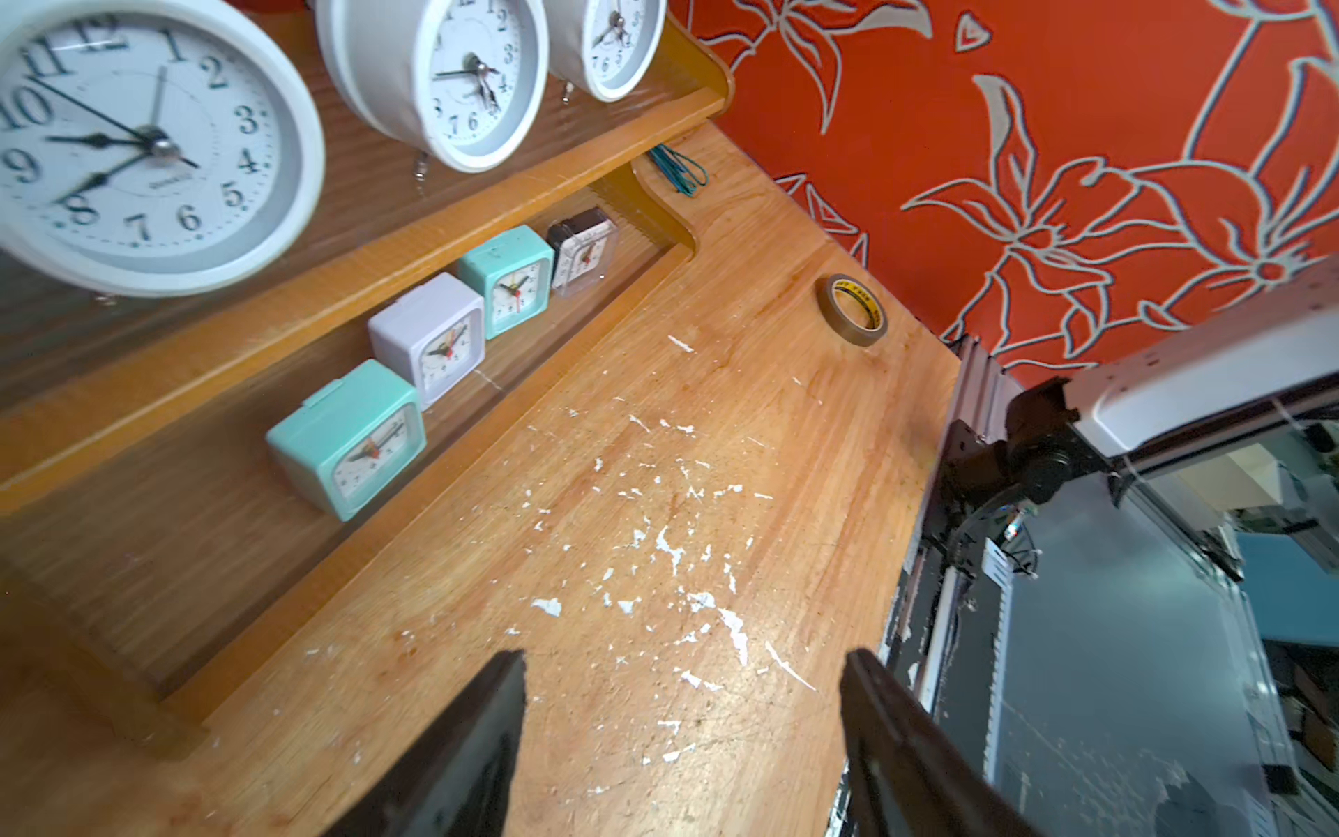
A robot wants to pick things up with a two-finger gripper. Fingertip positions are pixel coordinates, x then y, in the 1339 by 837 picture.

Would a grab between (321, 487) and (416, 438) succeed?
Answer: No

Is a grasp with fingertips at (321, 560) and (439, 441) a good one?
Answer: No

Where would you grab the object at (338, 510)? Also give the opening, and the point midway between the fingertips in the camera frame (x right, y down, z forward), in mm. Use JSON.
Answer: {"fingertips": [[299, 395], [412, 481]], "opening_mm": 74, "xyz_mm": [-175, 17, 255]}

